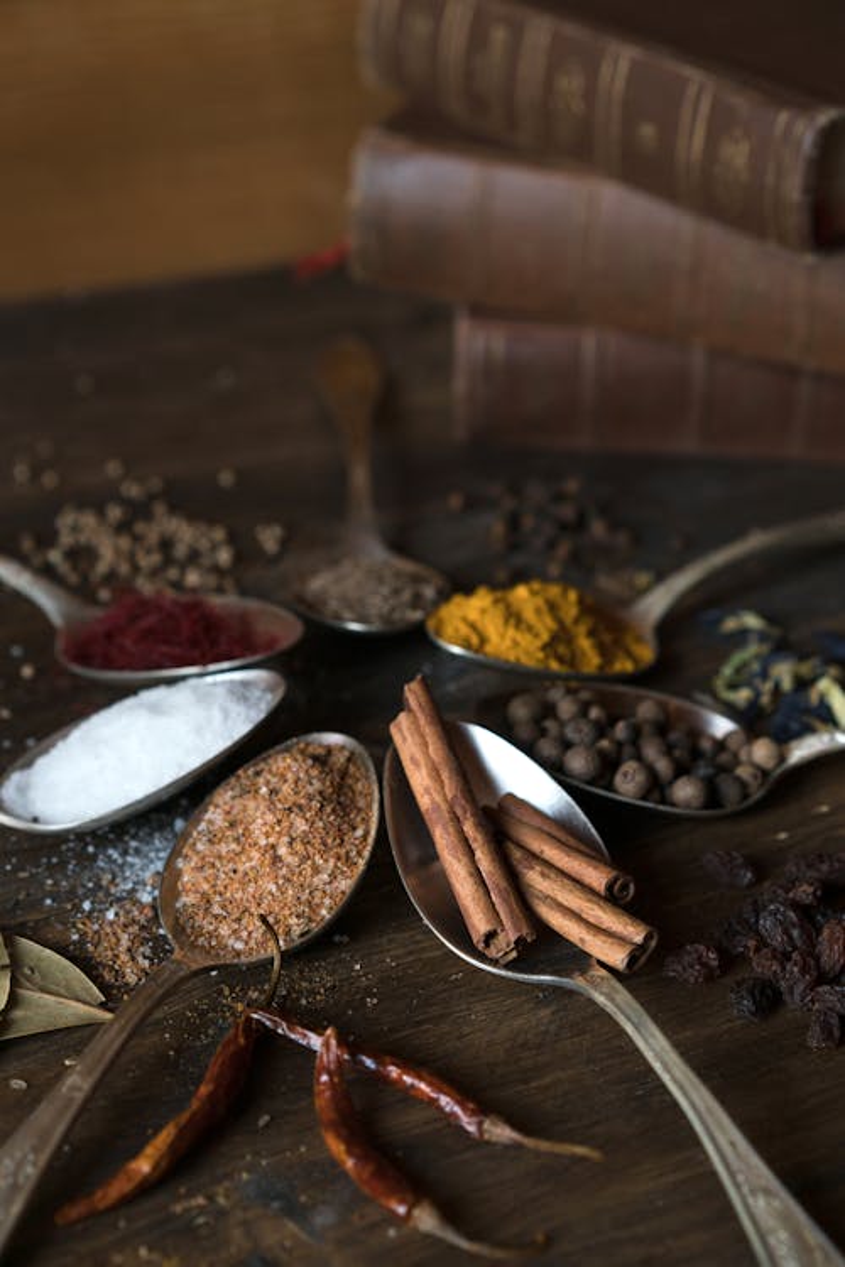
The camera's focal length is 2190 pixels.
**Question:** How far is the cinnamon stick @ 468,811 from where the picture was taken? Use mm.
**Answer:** 538 mm

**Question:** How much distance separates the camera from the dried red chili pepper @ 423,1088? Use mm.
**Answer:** 489 mm

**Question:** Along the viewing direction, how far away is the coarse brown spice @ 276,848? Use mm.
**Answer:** 535 mm

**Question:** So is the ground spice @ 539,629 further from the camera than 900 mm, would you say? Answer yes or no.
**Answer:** No

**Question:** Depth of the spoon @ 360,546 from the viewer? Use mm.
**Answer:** 681 mm

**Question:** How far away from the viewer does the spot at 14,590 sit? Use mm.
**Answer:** 668 mm

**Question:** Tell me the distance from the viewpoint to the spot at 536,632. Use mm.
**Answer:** 603 mm

